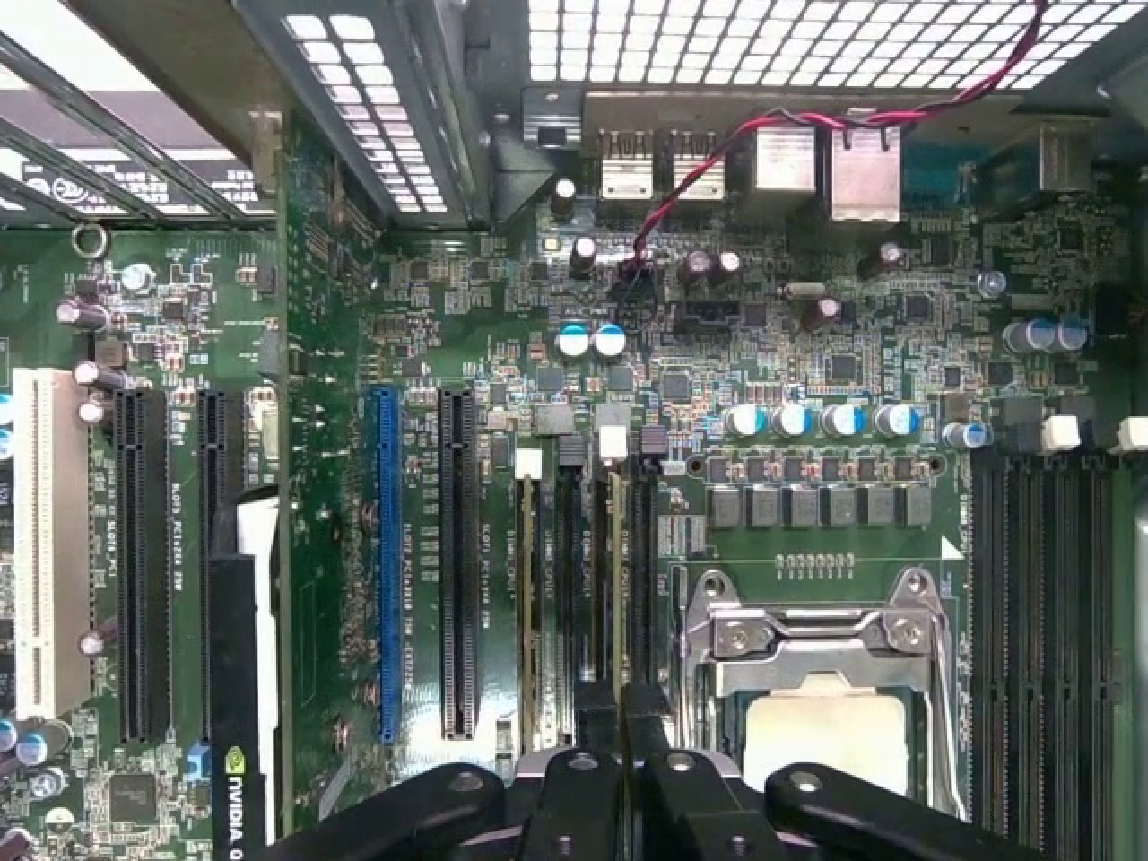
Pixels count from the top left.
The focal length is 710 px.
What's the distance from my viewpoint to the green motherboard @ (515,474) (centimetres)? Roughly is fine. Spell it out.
seventeen centimetres
